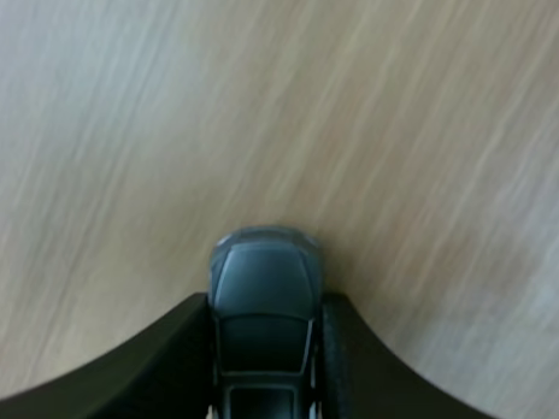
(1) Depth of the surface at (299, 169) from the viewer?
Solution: It's about 117 millimetres away.
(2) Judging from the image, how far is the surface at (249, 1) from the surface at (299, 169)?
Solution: That's roughly 42 millimetres.
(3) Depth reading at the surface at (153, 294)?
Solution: It's 131 millimetres away.
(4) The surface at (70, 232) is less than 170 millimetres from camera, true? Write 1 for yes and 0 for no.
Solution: 1
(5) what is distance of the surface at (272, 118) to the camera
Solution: I'd estimate 115 millimetres.
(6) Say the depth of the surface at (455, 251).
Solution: Roughly 115 millimetres from the viewpoint.
